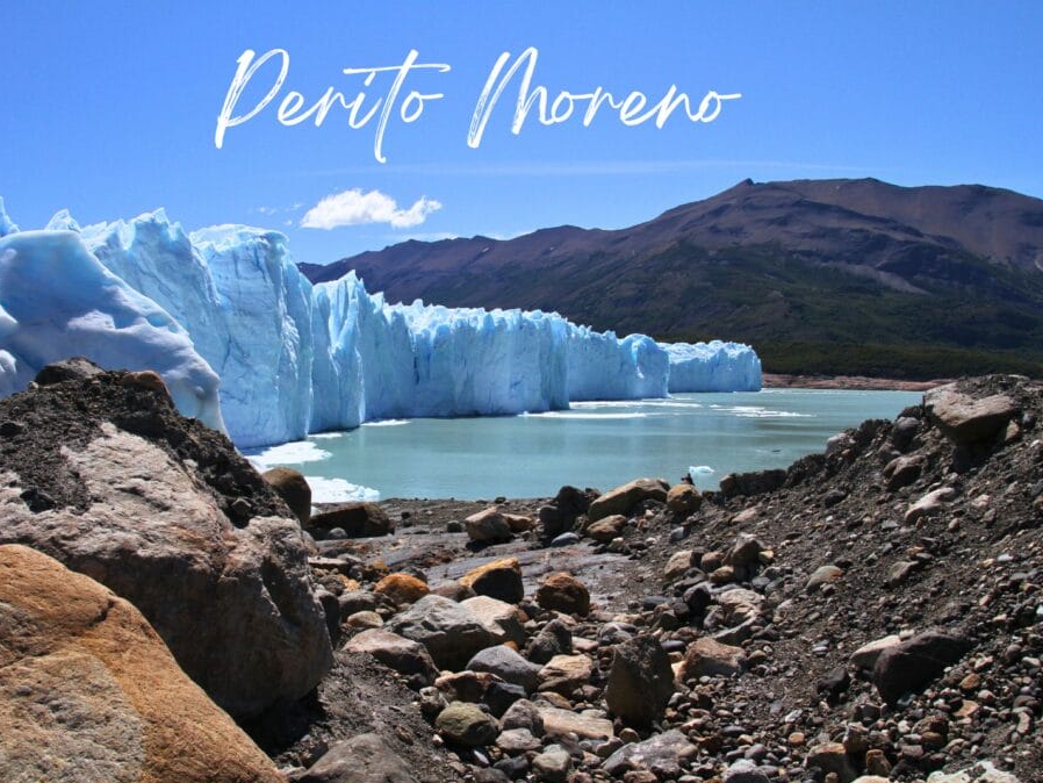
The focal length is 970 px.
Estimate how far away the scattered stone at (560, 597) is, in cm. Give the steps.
Edges: (536, 594), (590, 594)
Physical span: about 29.8 cm
Apparent span = 590 - 536 = 54 px
Distance from the camera = focal length * physical span / apparent span = 970 * 29.8 / 54 = 535.3 cm
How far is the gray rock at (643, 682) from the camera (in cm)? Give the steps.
Edges: (639, 635), (639, 729)
Physical span: about 35.1 cm
Apparent span = 729 - 635 = 94 px
Distance from the camera = focal length * physical span / apparent span = 970 * 35.1 / 94 = 362.2 cm
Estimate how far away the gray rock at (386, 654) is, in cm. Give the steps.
Edges: (353, 636), (437, 674)
Physical span: about 34.0 cm
Apparent span = sqrt((437 - 353)^2 + (674 - 636)^2) = 92 px
Distance from the camera = focal length * physical span / apparent span = 970 * 34.0 / 92 = 358.5 cm
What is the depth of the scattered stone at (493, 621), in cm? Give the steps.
Edges: (462, 600), (523, 643)
Physical span: about 33.9 cm
Apparent span = sqrt((523 - 462)^2 + (643 - 600)^2) = 75 px
Distance from the camera = focal length * physical span / apparent span = 970 * 33.9 / 75 = 438.4 cm
